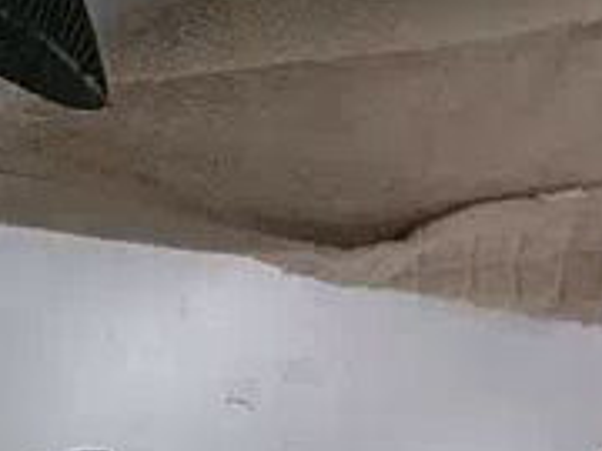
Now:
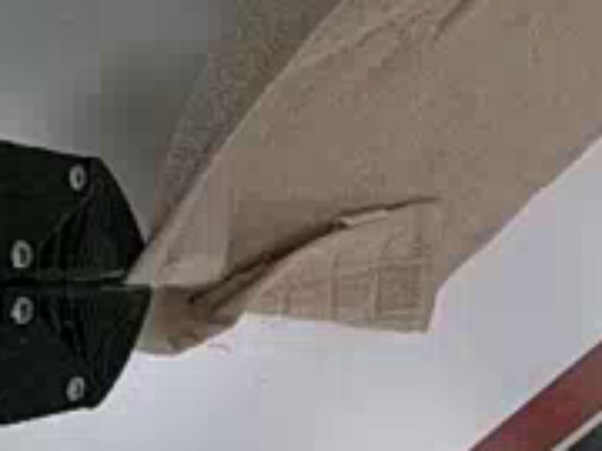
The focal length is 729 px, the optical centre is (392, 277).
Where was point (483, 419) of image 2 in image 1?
out of view
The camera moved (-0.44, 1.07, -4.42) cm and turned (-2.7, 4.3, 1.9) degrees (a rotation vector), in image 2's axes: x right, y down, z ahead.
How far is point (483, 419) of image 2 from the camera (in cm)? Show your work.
Same point in image 1: out of view, so can't triangulate
Depth by eye ≈ 62.9 cm
